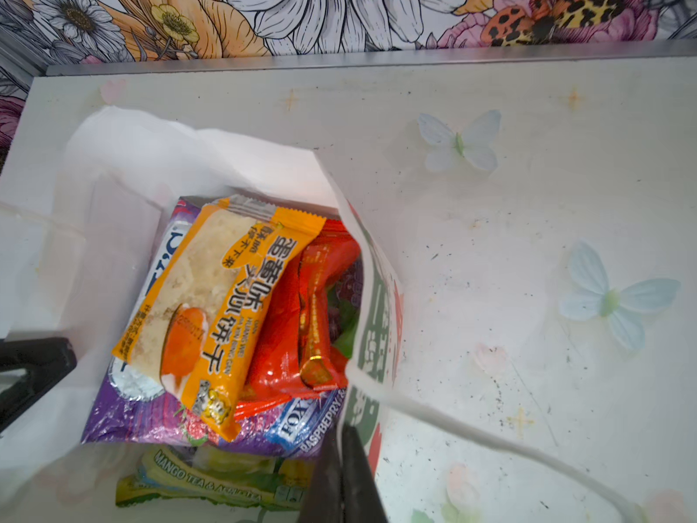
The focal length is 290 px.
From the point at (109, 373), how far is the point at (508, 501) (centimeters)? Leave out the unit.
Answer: 37
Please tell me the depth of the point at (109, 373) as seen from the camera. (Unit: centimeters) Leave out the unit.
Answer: 14
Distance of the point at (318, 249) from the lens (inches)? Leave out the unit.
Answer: 6
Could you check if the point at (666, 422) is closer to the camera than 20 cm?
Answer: no
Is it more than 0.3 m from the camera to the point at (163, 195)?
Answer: no
